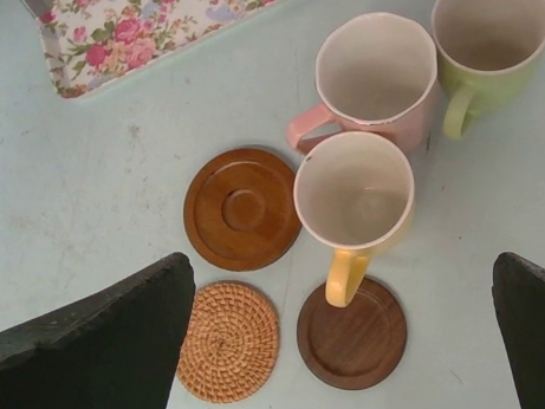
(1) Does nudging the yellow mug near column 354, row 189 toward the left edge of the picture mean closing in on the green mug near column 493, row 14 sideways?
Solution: no
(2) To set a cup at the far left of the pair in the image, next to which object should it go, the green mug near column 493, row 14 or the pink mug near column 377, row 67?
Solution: the pink mug
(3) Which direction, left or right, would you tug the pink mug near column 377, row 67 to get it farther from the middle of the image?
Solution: right
